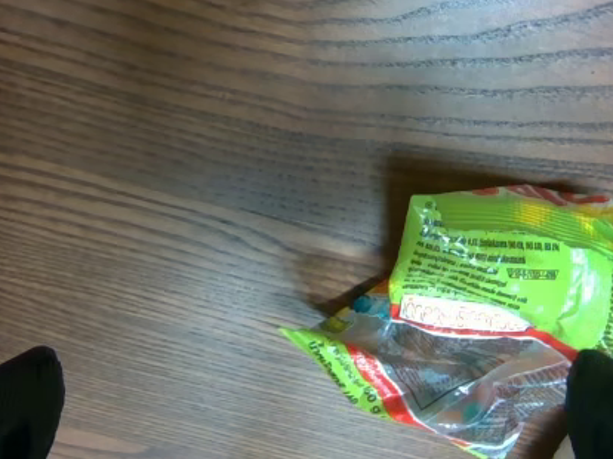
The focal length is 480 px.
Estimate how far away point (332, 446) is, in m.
0.271
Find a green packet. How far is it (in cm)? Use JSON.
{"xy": [529, 283], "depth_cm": 16.0}
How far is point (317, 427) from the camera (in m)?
0.266
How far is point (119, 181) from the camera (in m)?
0.214
